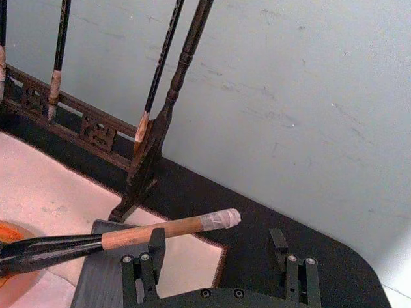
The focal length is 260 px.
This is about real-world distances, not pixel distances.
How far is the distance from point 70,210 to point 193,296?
255mm

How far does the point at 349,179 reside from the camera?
0.416 metres

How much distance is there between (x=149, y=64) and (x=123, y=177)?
0.198 m

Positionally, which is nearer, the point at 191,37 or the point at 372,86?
the point at 191,37

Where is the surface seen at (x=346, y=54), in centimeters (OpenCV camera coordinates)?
(19.7, -13.9, 35.6)

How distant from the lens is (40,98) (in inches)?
12.64

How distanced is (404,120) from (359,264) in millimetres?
234

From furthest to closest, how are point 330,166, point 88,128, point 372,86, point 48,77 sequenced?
point 48,77
point 330,166
point 372,86
point 88,128

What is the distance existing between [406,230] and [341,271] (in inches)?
5.73

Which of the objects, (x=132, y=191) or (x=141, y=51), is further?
(x=141, y=51)

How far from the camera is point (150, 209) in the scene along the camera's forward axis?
1.136ft

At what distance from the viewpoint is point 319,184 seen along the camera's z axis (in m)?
0.433

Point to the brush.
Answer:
[135,235]

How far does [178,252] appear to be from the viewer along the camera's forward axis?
30.1cm

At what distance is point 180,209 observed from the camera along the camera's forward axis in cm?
37.4

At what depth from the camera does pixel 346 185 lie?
0.421 m

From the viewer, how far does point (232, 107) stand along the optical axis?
1.401ft

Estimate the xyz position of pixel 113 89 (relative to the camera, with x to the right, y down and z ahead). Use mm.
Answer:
(-171, -120, 476)
